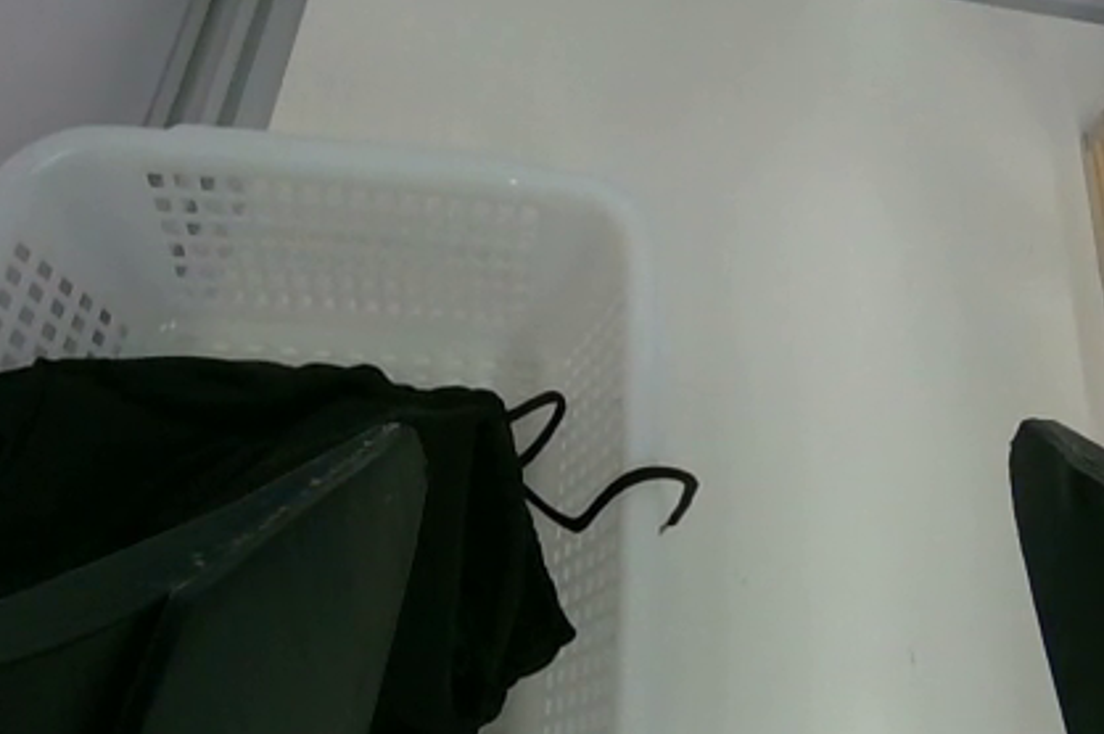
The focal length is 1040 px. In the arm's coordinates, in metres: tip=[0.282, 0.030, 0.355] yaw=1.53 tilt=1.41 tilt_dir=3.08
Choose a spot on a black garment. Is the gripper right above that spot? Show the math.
Black garment: at (54, 466)
Spot straight below the gripper: (601, 722)
Offset right in the picture ~ -0.192 m
Offset up in the picture ~ 0.071 m
Picture right, in the arm's axes = (cos(yaw), sin(yaw)) = (cos(1.53), sin(1.53)) = (0.041, 0.999)
Picture up, in the arm's axes = (-sin(yaw), cos(yaw)) = (-0.999, 0.041)
Move = offset right * picture right + offset up * picture up = -0.192 * (0.041, 0.999) + 0.071 * (-0.999, 0.041) = (-0.079, -0.189) m
Target = tip + move = (0.282, 0.030) + (-0.079, -0.189) = (0.203, -0.159) m
Distance to move = sqrt((-0.079)**2 + (-0.189)**2) = 0.205 m
Lined up (within 0.02 m)? 0.205 >= 0.02, so no
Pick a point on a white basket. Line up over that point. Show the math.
White basket: at (120, 241)
Spot straight below the gripper: (601, 722)
Offset right in the picture ~ -0.217 m
Offset up in the picture ~ 0.189 m
Picture right, in the arm's axes = (cos(yaw), sin(yaw)) = (cos(1.53), sin(1.53)) = (0.041, 0.999)
Picture up, in the arm's axes = (-sin(yaw), cos(yaw)) = (-0.999, 0.041)
Move = offset right * picture right + offset up * picture up = -0.217 * (0.041, 0.999) + 0.189 * (-0.999, 0.041) = (-0.198, -0.209) m
Target = tip + move = (0.282, 0.030) + (-0.198, -0.209) = (0.084, -0.179) m
Distance to move = sqrt((-0.198)**2 + (-0.209)**2) = 0.288 m
Lined up to begin with (within 0.02 m)? 0.288 >= 0.02, so no
